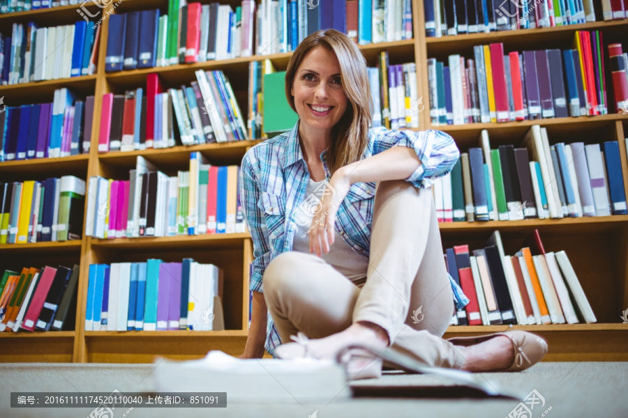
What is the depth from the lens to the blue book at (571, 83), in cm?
170.0
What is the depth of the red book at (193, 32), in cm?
201.2
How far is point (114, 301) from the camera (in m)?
1.86
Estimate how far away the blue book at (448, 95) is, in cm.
178.6
